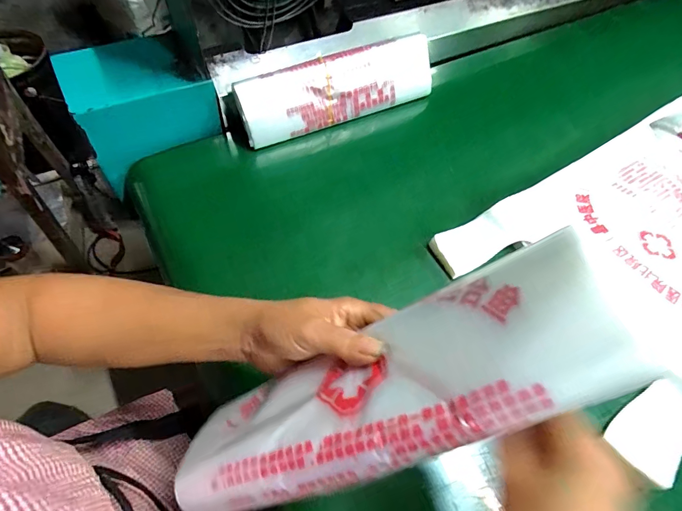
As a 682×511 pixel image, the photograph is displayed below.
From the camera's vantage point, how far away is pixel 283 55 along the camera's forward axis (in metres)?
0.55

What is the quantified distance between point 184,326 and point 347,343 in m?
0.13

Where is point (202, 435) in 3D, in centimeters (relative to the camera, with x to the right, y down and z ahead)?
(-10.7, 13.9, 30.4)

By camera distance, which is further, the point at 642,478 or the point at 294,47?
the point at 294,47

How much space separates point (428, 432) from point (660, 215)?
48.3 centimetres

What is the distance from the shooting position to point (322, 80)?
21.70 inches

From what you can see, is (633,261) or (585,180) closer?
(633,261)

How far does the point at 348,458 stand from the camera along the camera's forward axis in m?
0.22

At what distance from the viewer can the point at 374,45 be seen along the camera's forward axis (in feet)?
1.90

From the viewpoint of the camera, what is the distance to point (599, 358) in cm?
17.9

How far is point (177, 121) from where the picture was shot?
1.719 ft

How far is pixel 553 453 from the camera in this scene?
0.653ft

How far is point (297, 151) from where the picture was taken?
23.62 inches

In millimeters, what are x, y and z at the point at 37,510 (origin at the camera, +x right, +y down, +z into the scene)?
(-165, 138, 214)

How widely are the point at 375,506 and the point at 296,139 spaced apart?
458 millimetres

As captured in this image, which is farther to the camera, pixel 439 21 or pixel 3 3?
pixel 3 3

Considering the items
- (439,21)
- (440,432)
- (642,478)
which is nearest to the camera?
(440,432)

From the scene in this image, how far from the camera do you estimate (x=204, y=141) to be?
561mm

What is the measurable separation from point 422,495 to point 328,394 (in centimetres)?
17.3

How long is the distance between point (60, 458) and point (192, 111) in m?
0.42

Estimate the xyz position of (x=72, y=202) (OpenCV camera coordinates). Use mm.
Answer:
(-833, -166, 1224)

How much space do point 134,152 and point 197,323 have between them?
0.34m

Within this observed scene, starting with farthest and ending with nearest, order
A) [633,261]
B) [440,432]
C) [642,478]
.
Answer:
[633,261] → [642,478] → [440,432]
